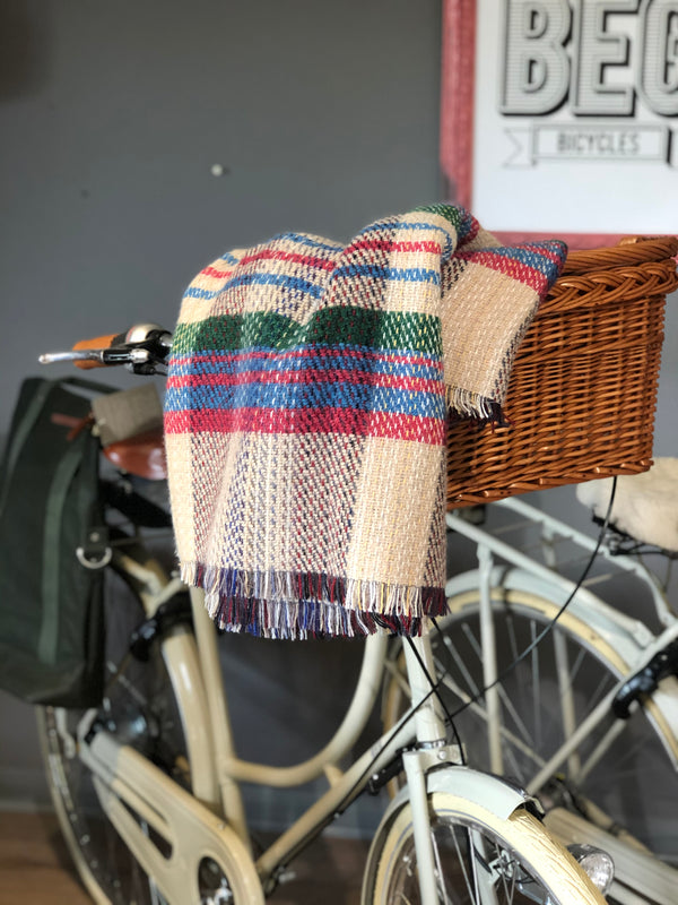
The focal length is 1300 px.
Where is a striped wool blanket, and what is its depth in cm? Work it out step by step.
Pixel: (338, 415)
Endpoints: (229, 629), (443, 205)
Apparent size = √((443 − 229)² + (629 − 205)²) = 475 px
Physical size ≈ 52.0 cm
Depth = focal length × physical size ÷ apparent size = 1300 × 52.0 ÷ 475 = 142.3 cm
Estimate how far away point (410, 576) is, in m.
1.400
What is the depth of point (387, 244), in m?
1.441
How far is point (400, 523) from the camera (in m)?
1.397
